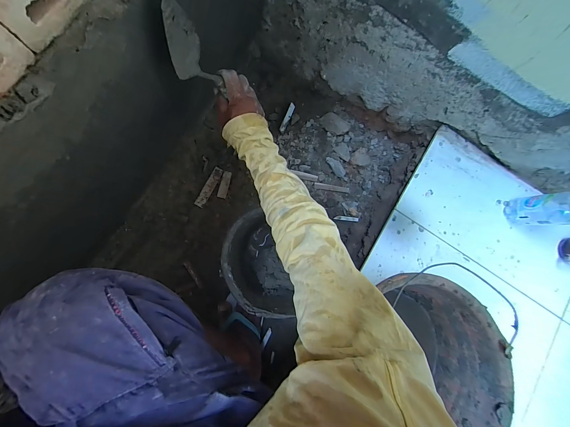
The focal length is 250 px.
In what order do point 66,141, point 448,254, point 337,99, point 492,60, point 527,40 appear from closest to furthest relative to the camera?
1. point 66,141
2. point 527,40
3. point 492,60
4. point 448,254
5. point 337,99

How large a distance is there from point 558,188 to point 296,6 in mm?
794

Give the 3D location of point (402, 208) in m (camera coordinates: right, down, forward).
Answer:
(0.273, -0.013, 0.588)

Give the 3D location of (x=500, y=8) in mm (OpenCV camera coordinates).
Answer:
(308, -293, 362)

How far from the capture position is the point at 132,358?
0.307m

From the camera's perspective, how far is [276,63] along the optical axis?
2.320 feet

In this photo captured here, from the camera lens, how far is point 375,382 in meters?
0.179

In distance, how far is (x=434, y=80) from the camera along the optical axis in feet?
1.690

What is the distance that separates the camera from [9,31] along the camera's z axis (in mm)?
244

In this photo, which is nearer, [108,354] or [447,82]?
[108,354]

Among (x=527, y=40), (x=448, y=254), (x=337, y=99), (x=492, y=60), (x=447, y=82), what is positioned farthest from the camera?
(x=337, y=99)

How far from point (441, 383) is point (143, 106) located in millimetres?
726

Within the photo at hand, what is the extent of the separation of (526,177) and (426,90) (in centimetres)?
38.2

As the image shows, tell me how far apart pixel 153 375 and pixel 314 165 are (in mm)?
598

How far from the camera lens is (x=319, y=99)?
0.747 meters

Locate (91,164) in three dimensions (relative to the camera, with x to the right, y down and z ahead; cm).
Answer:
(-32.1, -8.2, 42.0)

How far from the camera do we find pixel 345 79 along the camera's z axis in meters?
0.631

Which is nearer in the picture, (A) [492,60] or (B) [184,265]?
(A) [492,60]

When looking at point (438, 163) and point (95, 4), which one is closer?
point (95, 4)

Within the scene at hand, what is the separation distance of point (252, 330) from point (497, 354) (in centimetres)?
49.2

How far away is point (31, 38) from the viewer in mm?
262

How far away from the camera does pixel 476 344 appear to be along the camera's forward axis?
40.9 cm

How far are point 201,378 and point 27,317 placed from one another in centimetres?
22.1
